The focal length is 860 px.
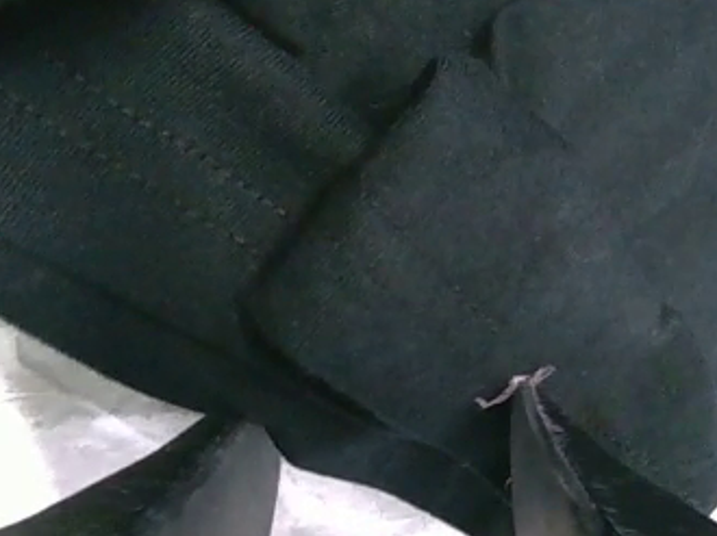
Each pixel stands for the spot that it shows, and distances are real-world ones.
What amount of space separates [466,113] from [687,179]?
0.167 ft

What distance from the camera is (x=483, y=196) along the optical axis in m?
0.132

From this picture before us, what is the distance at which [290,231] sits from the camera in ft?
0.424

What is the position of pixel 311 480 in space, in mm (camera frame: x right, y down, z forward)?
(-9, 41, 165)

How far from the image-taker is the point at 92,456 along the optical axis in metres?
0.147

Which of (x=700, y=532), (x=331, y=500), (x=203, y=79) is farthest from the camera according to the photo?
(x=331, y=500)

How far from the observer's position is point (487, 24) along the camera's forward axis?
0.128 m

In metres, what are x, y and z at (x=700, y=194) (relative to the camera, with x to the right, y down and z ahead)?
(0.064, -0.014, 0.156)

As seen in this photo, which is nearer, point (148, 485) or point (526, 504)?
point (148, 485)

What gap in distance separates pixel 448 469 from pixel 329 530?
0.111 feet

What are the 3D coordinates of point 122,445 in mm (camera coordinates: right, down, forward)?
(-40, 30, 147)

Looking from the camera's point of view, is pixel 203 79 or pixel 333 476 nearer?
pixel 203 79

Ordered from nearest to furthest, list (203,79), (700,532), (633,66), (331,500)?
(700,532), (203,79), (633,66), (331,500)

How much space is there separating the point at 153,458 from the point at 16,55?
0.177 feet

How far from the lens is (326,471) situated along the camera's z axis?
0.150m

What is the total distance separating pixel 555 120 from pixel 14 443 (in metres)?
0.102

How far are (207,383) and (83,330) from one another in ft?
0.068

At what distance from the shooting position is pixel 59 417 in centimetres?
14.1

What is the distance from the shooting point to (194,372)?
0.135 m

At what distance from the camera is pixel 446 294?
134 millimetres

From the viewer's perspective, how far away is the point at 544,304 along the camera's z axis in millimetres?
141

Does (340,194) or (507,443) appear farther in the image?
(507,443)

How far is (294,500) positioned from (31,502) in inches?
1.84
